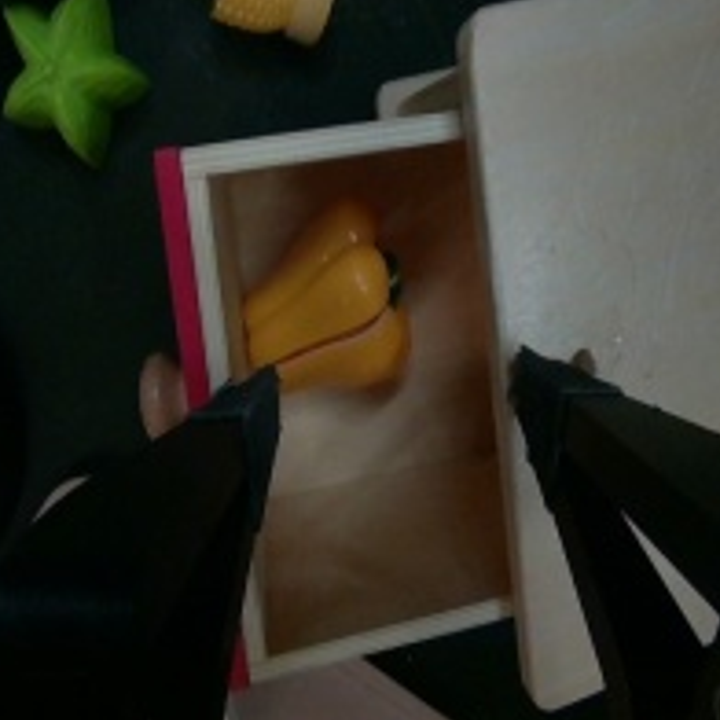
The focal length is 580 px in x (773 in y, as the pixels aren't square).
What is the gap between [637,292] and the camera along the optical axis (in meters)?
0.16

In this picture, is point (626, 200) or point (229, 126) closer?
point (626, 200)

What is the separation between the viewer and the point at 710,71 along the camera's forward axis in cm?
15.6

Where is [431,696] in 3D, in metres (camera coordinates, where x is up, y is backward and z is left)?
(-0.126, -0.294, -0.036)

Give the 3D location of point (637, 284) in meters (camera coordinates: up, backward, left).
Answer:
(0.016, -0.161, -0.078)

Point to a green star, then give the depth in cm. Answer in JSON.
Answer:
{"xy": [67, 64], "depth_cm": 19.5}

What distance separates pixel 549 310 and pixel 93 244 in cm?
17.8

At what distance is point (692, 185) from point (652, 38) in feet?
0.11

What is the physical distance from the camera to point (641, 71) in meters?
0.15

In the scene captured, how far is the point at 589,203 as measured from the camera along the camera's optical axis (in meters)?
0.15

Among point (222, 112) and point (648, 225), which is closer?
point (648, 225)

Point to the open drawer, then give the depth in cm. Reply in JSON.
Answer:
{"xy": [332, 402], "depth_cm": 24.1}

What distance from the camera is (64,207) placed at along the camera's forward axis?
0.749 feet

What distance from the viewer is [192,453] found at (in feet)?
0.33

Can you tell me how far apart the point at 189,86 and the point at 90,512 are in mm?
178

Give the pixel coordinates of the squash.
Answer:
(325, 295)

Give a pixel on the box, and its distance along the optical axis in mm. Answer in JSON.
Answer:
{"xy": [652, 181], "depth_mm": 157}

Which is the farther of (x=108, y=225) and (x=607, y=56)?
(x=108, y=225)

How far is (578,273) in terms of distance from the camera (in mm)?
157

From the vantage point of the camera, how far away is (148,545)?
0.255 ft

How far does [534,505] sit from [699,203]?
80 mm
